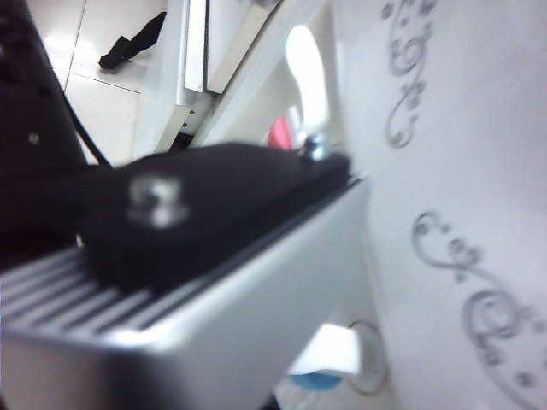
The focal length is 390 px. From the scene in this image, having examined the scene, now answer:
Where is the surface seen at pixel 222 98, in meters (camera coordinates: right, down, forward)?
(-0.066, -0.125, 0.464)

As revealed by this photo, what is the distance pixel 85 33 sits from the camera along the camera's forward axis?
3.550 feet

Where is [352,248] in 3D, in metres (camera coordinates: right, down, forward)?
(0.015, 0.009, 0.080)

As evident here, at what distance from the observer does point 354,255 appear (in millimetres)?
81

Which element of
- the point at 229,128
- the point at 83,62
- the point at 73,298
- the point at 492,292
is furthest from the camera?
the point at 83,62

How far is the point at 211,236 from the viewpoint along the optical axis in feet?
0.137

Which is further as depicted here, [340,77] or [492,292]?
[340,77]

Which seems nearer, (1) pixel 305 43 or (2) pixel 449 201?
(2) pixel 449 201

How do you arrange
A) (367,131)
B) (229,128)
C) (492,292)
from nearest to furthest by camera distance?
1. (492,292)
2. (367,131)
3. (229,128)

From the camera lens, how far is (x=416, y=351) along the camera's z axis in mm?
115

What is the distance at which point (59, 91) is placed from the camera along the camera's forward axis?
113 mm

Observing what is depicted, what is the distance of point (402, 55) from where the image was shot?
0.139 m

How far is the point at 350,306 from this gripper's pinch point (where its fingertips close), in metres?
0.075

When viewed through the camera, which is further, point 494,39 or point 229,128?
point 229,128

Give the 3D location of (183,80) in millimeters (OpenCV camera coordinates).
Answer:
(-116, -150, 476)

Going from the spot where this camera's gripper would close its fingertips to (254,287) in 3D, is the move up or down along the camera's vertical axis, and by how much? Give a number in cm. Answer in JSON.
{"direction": "up", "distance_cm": 2.7}

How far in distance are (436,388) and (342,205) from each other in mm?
70

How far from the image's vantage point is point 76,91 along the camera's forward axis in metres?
0.996

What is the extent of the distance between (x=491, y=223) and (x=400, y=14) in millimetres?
88

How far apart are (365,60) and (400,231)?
74 mm

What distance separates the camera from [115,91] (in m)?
1.055

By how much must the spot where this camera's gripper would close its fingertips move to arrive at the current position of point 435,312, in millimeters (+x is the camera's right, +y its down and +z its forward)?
(53, -6, 15)

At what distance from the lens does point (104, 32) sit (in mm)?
1117

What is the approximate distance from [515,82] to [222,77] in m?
0.381

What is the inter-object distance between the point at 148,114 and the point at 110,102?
345 millimetres

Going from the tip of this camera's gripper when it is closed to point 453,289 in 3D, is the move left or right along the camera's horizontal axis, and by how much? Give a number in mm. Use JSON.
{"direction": "right", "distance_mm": 57}

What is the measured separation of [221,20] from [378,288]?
16.09 inches
